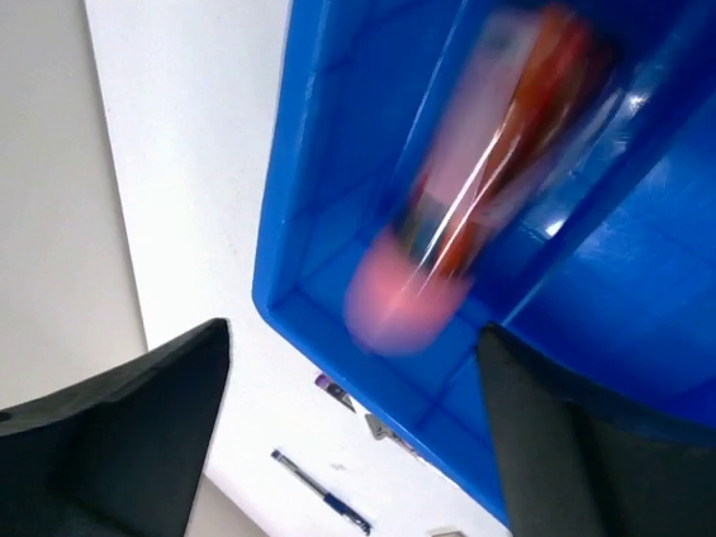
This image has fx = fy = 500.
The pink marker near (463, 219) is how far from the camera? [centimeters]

17.3 cm

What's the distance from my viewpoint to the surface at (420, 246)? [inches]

7.5 in

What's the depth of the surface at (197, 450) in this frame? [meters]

0.121 m

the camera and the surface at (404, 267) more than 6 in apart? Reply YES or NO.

YES

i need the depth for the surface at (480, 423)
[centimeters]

21.2 cm

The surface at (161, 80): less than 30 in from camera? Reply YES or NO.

YES

